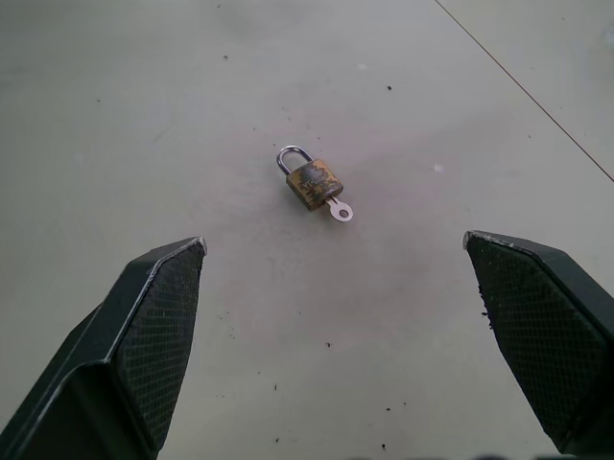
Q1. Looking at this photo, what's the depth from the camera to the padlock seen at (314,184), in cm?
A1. 21.4 cm

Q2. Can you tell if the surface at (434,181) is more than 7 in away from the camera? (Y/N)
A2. Y

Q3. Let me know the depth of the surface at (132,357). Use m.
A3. 0.061 m

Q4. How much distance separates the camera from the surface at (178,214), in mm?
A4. 212 mm

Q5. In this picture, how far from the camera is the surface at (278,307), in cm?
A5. 18.8 cm

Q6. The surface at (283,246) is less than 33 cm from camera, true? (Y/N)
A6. Y

